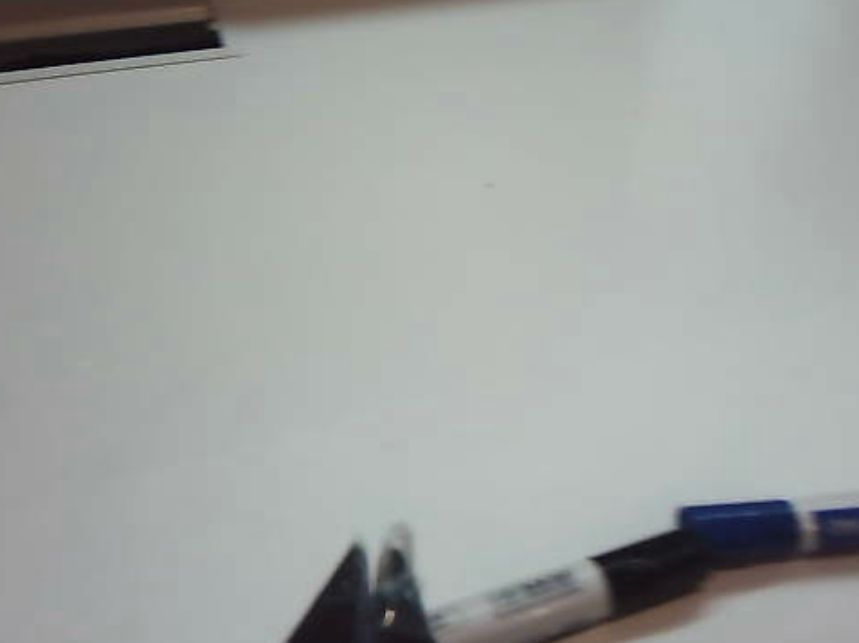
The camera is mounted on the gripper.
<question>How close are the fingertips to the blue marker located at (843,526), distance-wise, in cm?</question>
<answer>18.1 centimeters.</answer>
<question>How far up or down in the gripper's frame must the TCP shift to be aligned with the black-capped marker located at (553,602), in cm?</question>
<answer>Down by 10.1 centimeters.</answer>
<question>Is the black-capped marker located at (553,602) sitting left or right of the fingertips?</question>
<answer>Right.</answer>
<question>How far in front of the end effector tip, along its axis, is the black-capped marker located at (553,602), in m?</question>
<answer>0.076 meters.</answer>
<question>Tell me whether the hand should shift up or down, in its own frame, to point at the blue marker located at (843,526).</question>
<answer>Down.</answer>
